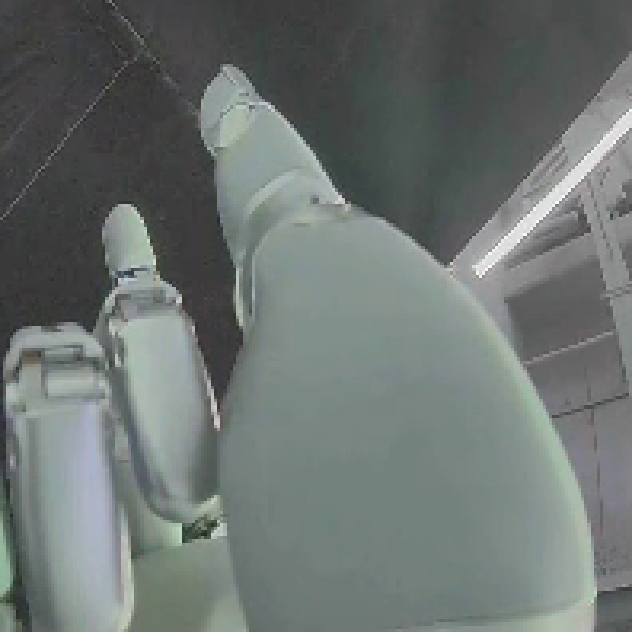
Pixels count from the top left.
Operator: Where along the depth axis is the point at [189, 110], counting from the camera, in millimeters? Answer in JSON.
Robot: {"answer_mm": 833}
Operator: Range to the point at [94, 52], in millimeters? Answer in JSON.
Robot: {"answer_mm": 681}
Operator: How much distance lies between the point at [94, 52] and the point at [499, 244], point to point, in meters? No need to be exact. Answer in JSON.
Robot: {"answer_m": 2.46}
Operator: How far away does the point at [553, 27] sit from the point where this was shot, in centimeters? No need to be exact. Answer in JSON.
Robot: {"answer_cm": 95}
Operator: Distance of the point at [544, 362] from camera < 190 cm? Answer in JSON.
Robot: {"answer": false}
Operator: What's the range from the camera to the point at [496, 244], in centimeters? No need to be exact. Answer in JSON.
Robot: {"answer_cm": 258}
